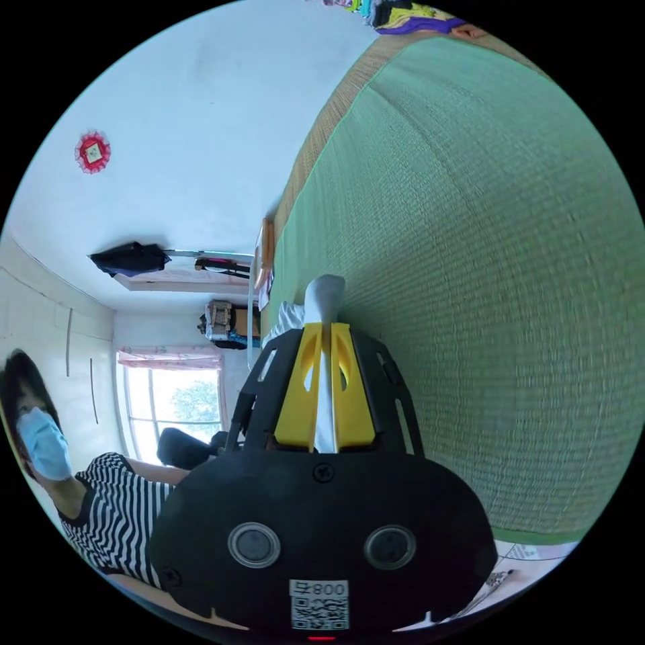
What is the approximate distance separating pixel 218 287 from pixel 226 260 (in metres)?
1.13

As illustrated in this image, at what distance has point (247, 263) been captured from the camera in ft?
6.04

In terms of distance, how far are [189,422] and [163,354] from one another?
1.64 meters

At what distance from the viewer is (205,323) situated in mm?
2989

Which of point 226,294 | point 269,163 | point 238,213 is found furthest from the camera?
point 226,294

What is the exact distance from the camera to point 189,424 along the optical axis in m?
3.33

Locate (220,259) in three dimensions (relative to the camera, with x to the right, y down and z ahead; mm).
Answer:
(-1129, -719, 1738)

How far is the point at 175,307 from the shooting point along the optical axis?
301.3 centimetres

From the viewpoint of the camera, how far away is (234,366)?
3.82 metres

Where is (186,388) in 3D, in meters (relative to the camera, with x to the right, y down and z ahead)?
(-3.104, 1.329, 3.384)

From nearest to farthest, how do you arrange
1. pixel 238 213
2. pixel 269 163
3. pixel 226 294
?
pixel 269 163 → pixel 238 213 → pixel 226 294

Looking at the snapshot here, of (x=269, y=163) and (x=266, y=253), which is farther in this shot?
(x=266, y=253)

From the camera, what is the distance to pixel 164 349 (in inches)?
121.59

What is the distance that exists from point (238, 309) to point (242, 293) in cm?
50.7

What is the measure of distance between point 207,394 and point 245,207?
3963 millimetres

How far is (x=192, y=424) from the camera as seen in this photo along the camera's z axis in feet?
11.05

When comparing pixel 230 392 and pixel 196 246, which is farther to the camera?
pixel 230 392

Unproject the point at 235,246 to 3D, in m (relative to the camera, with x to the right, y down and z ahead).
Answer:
(-0.883, -0.786, 1.603)

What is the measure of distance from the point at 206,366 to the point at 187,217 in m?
3.26

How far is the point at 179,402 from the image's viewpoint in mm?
3291

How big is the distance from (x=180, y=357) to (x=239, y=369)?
1.33m

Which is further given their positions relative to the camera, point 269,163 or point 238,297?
point 238,297

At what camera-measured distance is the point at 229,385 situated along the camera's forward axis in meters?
3.73
